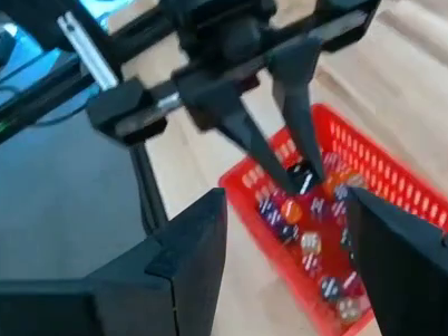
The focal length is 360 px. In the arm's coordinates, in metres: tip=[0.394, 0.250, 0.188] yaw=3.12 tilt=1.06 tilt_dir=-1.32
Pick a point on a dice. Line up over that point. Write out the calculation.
Dice: at (331, 289)
Spot straight below the gripper: (393, 318)
Offset right in the picture ≈ -0.039 m
Offset up in the picture ≈ 0.020 m
Picture right, in the arm's axes = (cos(yaw), sin(yaw)) = (cos(3.12), sin(3.12)) = (-1.000, 0.022)
Picture up, in the arm's axes = (-sin(yaw), cos(yaw)) = (-0.022, -1.000)
Move = offset right × picture right + offset up × picture up = -0.039 × (-1.000, 0.022) + 0.020 × (-0.022, -1.000) = (0.039, -0.021) m
Goal = tip + move = (0.394, 0.250) + (0.039, -0.021) = (0.433, 0.229) m
Length of the move = √(0.039² + (-0.021)²) = 0.044 m
Lined up to begin with (within 0.02 m)? 0.044 ≥ 0.02, so no
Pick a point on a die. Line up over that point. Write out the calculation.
Die: at (311, 243)
Spot straight below the gripper: (393, 318)
Offset right in the picture ≈ -0.051 m
Offset up in the picture ≈ 0.057 m
Picture right, in the arm's axes = (cos(yaw), sin(yaw)) = (cos(3.12), sin(3.12)) = (-1.000, 0.022)
Picture up, in the arm's axes = (-sin(yaw), cos(yaw)) = (-0.022, -1.000)
Move = offset right × picture right + offset up × picture up = -0.051 × (-1.000, 0.022) + 0.057 × (-0.022, -1.000) = (0.050, -0.058) m
Goal = tip + move = (0.394, 0.250) + (0.050, -0.058) = (0.444, 0.192) m
Length of the move = √(0.050² + (-0.058)²) = 0.077 m
Lined up to begin with (within 0.02 m)? 0.077 ≥ 0.02, so no
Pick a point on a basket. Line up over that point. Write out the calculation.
Basket: at (398, 186)
Spot straight below the gripper: (393, 318)
Offset right in the picture ≈ 0.025 m
Offset up in the picture ≈ 0.082 m
Picture right, in the arm's axes = (cos(yaw), sin(yaw)) = (cos(3.12), sin(3.12)) = (-1.000, 0.022)
Picture up, in the arm's axes = (-sin(yaw), cos(yaw)) = (-0.022, -1.000)
Move = offset right × picture right + offset up × picture up = 0.025 × (-1.000, 0.022) + 0.082 × (-0.022, -1.000) = (-0.027, -0.081) m
Goal = tip + move = (0.394, 0.250) + (-0.027, -0.081) = (0.367, 0.169) m
Length of the move = √((-0.027)² + (-0.081)²) = 0.085 m
Lined up to begin with (within 0.02 m)? 0.085 ≥ 0.02, so no
